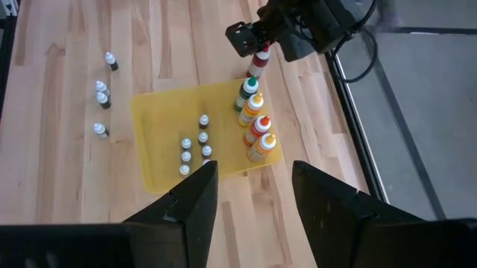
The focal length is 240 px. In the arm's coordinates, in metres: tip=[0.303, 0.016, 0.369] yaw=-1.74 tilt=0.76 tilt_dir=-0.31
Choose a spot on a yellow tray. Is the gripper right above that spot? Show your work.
Yellow tray: pixel (168, 111)
Spot straight below the gripper: (214, 217)
Error right in the picture ~ -0.108 m
Error up in the picture ~ 0.214 m
Picture right, in the arm's axes = (cos(yaw), sin(yaw)) = (cos(-1.74), sin(-1.74)) = (-0.168, -0.986)
Picture up, in the arm's axes = (-sin(yaw), cos(yaw)) = (0.986, -0.168)
Move = error right * picture right + error up * picture up = -0.108 * (-0.168, -0.986) + 0.214 * (0.986, -0.168) = (0.229, 0.071) m
Target = tip + move = (0.303, 0.016) + (0.229, 0.071) = (0.532, 0.087) m
Length of the move = sqrt(0.229**2 + 0.071**2) = 0.240 m
Lined up (within 0.02 m)? 0.240 >= 0.02, so no
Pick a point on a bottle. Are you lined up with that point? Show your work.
Bottle: pixel (249, 88)
Spot straight below the gripper: (214, 217)
Error right in the picture ~ 0.052 m
Error up in the picture ~ 0.230 m
Picture right, in the arm's axes = (cos(yaw), sin(yaw)) = (cos(-1.74), sin(-1.74)) = (-0.168, -0.986)
Picture up, in the arm's axes = (-sin(yaw), cos(yaw)) = (0.986, -0.168)
Move = error right * picture right + error up * picture up = 0.052 * (-0.168, -0.986) + 0.230 * (0.986, -0.168) = (0.218, -0.090) m
Target = tip + move = (0.303, 0.016) + (0.218, -0.090) = (0.521, -0.074) m
Length of the move = sqrt(0.218**2 + (-0.090)**2) = 0.236 m
Lined up (within 0.02 m)? 0.236 >= 0.02, so no
